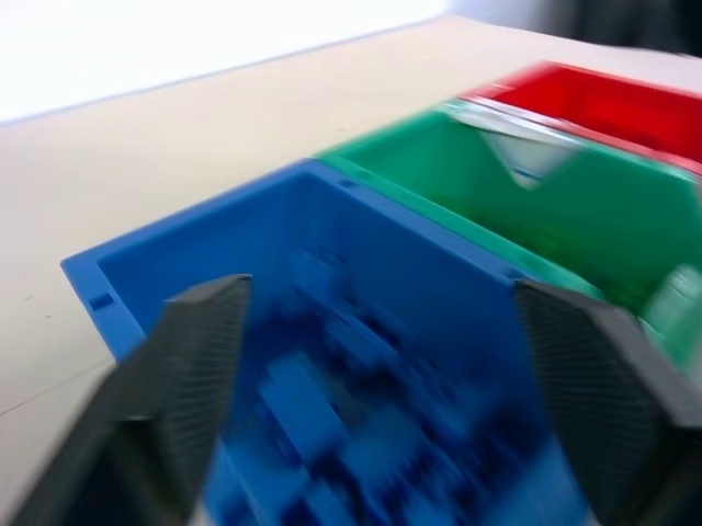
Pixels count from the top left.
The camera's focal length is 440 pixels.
camera-to-surface at <197, 355> distance: 6.8 cm.
camera-to-surface at <324, 173> distance: 20.7 cm.
camera-to-surface at <449, 510> distance: 15.3 cm.
camera-to-surface at <114, 321> distance: 14.1 cm.
